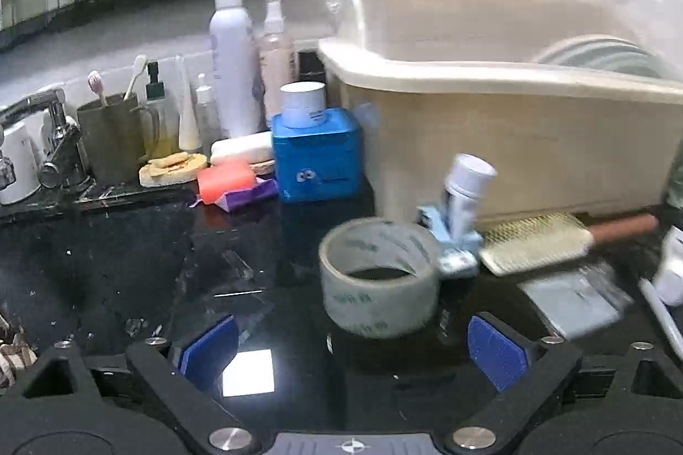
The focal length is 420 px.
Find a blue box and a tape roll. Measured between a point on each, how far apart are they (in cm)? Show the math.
Blue box: pixel (318, 163), depth ≈ 42.1 cm
Tape roll: pixel (364, 306), depth ≈ 26.4 cm
Difference across the image ≈ 12.0 cm
Depth difference = 42.1 − 26.4 = 15.7 cm
Distance = √(difference across the image² + depth difference²) = √(12.0² + 15.7²) = 19.8 cm
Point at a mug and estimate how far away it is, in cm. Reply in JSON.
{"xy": [111, 130], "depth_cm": 47.3}
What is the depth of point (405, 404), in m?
0.224
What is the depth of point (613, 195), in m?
0.394
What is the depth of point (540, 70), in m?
0.296
